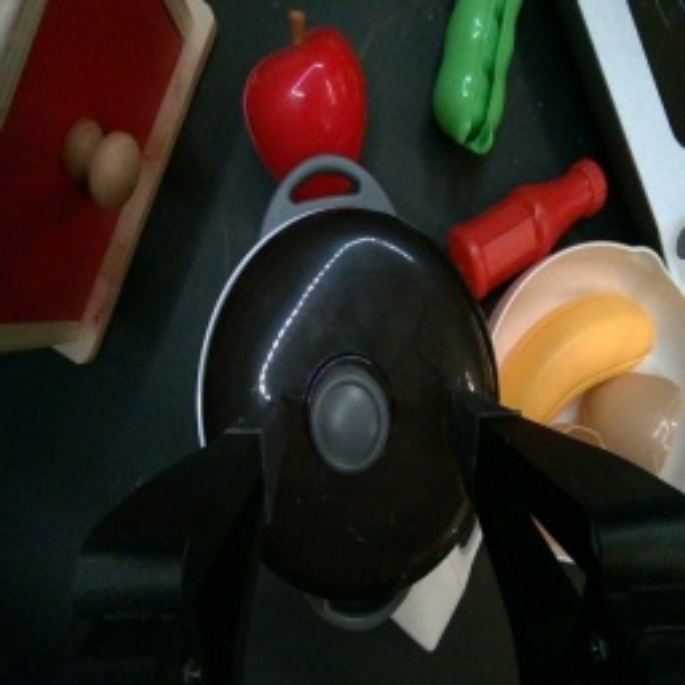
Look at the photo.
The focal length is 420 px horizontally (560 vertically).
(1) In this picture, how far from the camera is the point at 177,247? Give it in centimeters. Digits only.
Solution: 21
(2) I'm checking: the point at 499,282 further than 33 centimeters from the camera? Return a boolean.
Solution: False
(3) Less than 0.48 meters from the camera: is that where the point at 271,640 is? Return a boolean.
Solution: True
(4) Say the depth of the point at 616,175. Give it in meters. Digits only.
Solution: 0.21
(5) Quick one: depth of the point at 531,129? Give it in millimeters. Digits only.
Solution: 217
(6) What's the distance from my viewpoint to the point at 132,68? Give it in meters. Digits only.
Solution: 0.16
